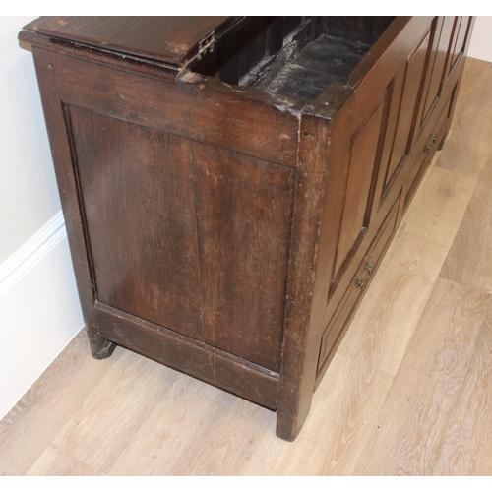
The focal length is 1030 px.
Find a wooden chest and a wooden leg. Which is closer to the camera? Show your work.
Wooden chest: pixel (240, 178), depth ~ 187.8 cm
Wooden leg: pixel (292, 420), depth ~ 221.9 cm
Compare the depths: 187.8 < 221.9
Answer: wooden chest
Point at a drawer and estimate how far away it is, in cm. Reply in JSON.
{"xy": [355, 289], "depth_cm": 239.0}
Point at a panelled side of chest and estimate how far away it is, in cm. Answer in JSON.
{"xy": [176, 219], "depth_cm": 201.9}
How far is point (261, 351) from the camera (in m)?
2.15
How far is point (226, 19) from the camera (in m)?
1.90
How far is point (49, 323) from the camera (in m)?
2.38
